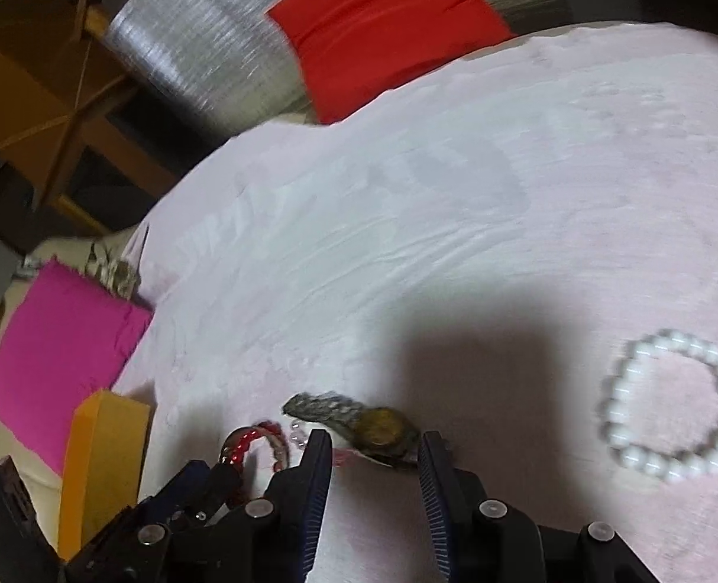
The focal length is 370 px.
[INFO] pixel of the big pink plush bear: Big pink plush bear not found.
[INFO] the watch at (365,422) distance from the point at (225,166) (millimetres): 542
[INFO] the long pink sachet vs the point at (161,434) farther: Not found.
